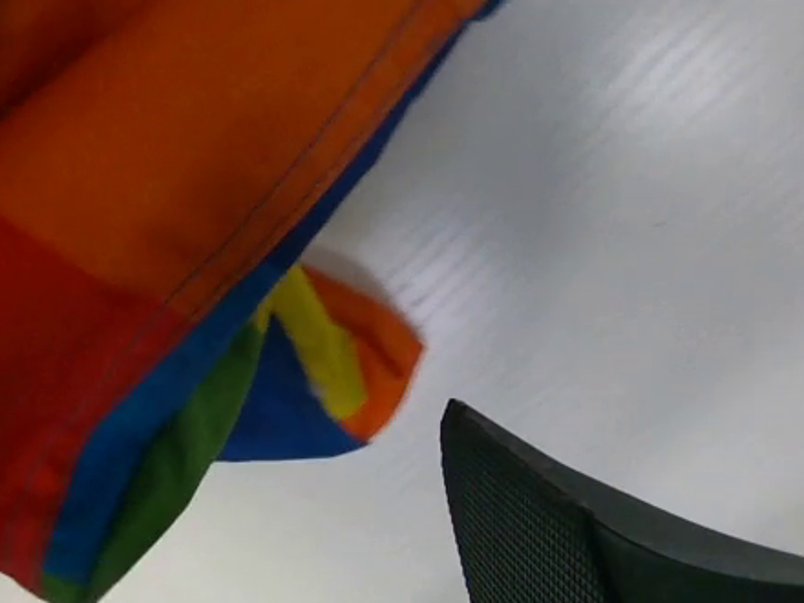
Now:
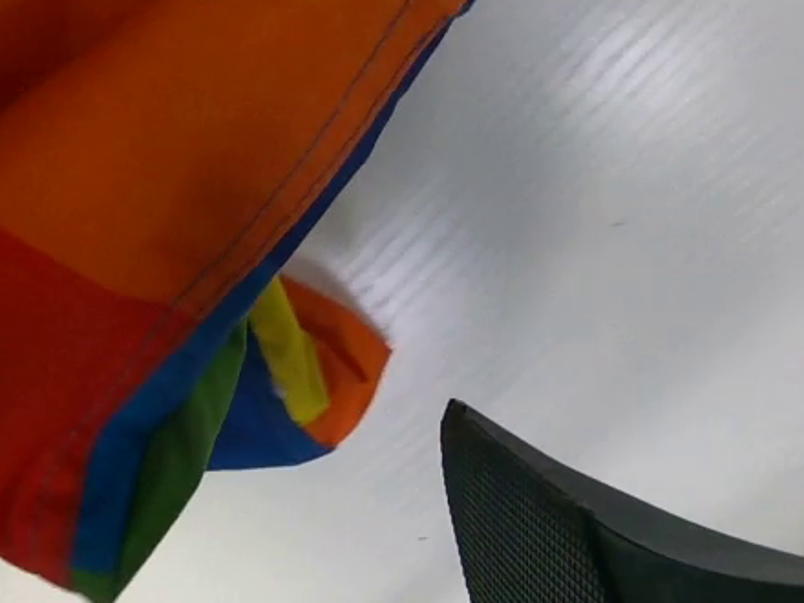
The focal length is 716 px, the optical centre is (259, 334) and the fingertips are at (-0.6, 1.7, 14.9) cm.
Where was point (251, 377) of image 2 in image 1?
[290, 370]
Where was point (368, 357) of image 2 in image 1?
[402, 354]
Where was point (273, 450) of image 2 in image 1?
[308, 443]
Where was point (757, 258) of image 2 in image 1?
[798, 261]
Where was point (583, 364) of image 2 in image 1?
[617, 364]
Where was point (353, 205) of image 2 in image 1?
[393, 204]
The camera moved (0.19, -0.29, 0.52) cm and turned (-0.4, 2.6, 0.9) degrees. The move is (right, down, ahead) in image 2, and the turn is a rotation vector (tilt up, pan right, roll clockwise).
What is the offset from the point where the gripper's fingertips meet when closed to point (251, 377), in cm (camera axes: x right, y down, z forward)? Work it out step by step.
Match in image 1: (290, 370)
Lens distortion: small, but the shift is too small to rely on once the turn is undone
Depth by eye ≈ 17.2 cm
Right of the camera = (x − centre x) × depth ÷ focal length = (251 − 259) × 17.2 ÷ 716 = -0.2 cm
Down from the camera = (y − centre y) × depth ÷ focal length = (377 − 334) × 17.2 ÷ 716 = 1.0 cm
Offset = (right, down, depth) − fingertips = (-0.2, 1.0, 17.2) − (-0.6, 1.7, 14.9) = (0.4, -0.7, 2.3) cm
If I closed now, would that point be between the fingertips? no
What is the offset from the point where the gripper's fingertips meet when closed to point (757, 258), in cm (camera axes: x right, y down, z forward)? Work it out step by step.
Match in image 1: (798, 261)
Lens distortion: small
Without the rotation = (798, 261) rotated by (0.4, -2.6, -0.9) degrees = (748, 250)
Disparity in x = 748 − 757 = -9 px, too small to triangulate
Depth by eye ≈ 19.4 cm
Right of the camera ≈ 13.7 cm
Down from the camera ≈ -2.1 cm
Offset = (right, down, depth) − fingertips = (13.7, -2.1, 19.4) − (-0.6, 1.7, 14.9) = (14.3, -3.8, 4.5) cm
If I closed now, would that point be between the fingertips? no
